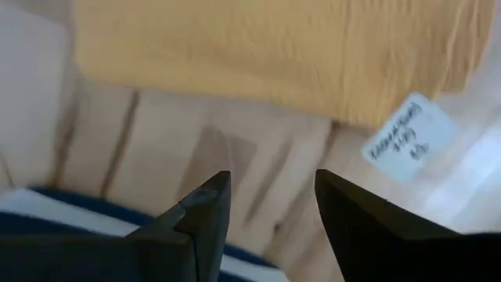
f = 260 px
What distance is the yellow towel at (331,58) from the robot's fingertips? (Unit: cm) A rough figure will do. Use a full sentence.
The separation between the fingertips and the yellow towel at (331,58) measures 11 centimeters.
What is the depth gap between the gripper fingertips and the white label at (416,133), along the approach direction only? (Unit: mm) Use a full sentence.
Along the gripper's pointing direction, the white label at (416,133) lies ahead of the fingertips by 104 millimeters.
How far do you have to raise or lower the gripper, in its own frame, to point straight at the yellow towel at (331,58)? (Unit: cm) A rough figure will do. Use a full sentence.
The TCP, moving up or down in gripper coordinates to center on the yellow towel at (331,58), needs to go 5 centimeters up.
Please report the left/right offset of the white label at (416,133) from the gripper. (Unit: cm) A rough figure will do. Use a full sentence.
Relative to the jaws, the side-to-side position of the white label at (416,133) is 13 centimeters right.
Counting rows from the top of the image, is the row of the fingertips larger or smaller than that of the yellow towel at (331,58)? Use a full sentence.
The row number is larger for the fingertips.
